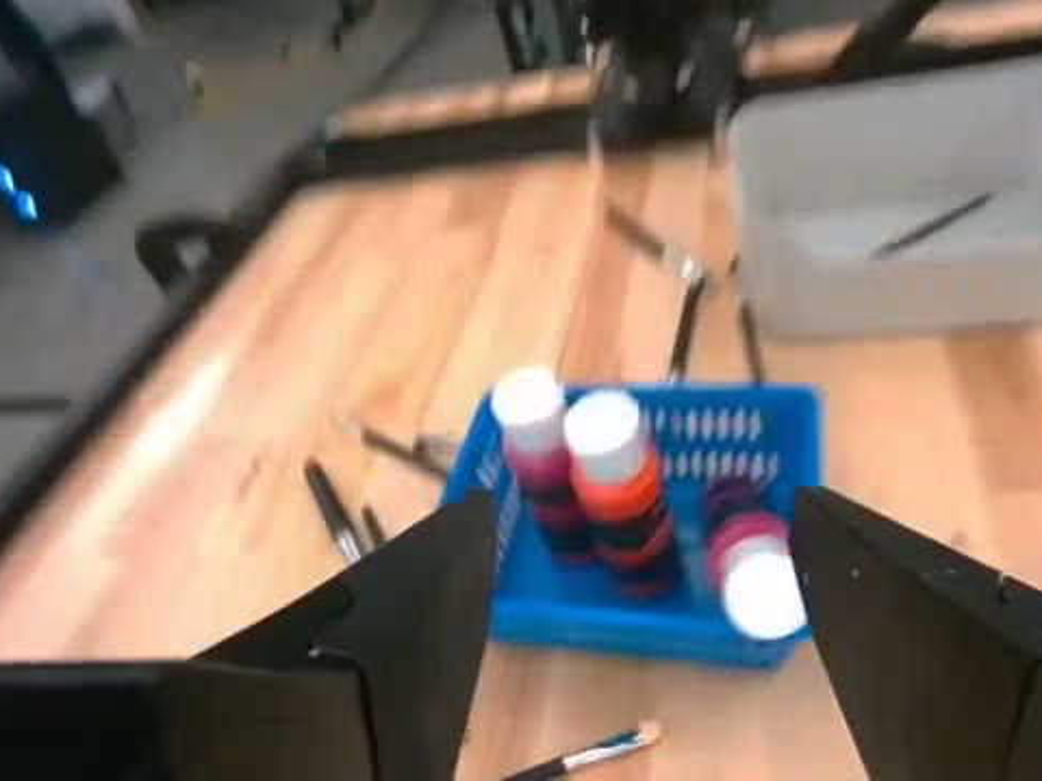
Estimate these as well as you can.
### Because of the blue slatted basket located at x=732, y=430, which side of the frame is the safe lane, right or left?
left

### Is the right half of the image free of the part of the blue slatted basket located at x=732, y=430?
no

